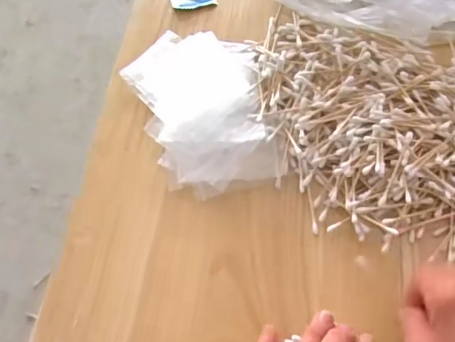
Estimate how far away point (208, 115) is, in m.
0.489
